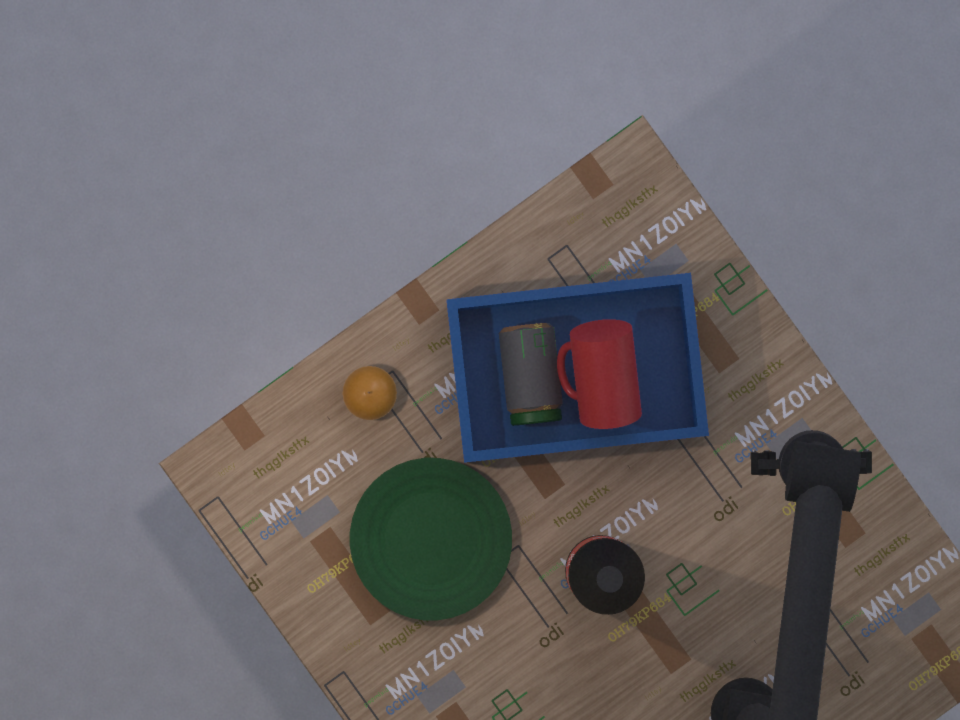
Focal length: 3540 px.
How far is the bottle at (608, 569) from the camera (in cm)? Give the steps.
Actual size ≈ 8.6 cm
Edge pixels: (578, 600), (630, 548)
Size in the image = √((630 - 578)² + (600 - 548)²) = 74 px
Distance = focal length · actual size / size in the image = 3540 · 8.6 / 74 = 411.4 cm
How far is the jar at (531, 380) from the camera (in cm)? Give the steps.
Actual size ≈ 11.8 cm
Edge pixels: (525, 325), (536, 422)
Size in the image = √((536 - 525)² + (422 - 325)²) = 98 px
Distance = focal length · actual size / size in the image = 3540 · 11.8 / 98 = 426.2 cm
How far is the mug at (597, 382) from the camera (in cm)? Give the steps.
Actual size ≈ 13.1 cm
Edge pixels: (591, 321), (603, 428)
Size in the image = √((603 - 591)² + (428 - 321)²) = 108 px
Distance = focal length · actual size / size in the image = 3540 · 13.1 / 108 = 429.4 cm
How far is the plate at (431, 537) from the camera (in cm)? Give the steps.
Actual size ≈ 19.8 cm
Edge pixels: (431, 458), (431, 619)
Size in the image = 619 - 458 = 161 px
Distance = focal length · actual size / size in the image = 3540 · 19.8 / 161 = 435.4 cm
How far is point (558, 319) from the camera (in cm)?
438.1
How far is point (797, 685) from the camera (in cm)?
377.2
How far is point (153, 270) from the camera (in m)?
5.167
